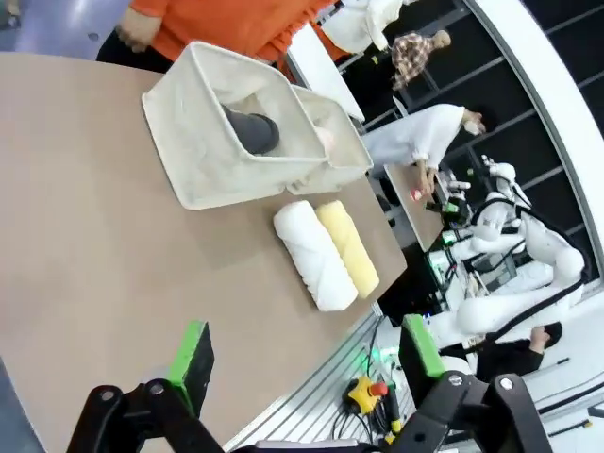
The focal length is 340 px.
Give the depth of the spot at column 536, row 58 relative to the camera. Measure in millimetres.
3053 mm.

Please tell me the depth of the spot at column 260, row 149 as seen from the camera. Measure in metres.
0.64 m.

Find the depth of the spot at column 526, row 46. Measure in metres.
3.08 m.

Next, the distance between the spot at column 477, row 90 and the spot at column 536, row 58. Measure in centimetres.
96 cm.

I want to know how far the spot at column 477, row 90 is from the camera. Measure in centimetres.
378 cm.

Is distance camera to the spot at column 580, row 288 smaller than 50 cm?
No.

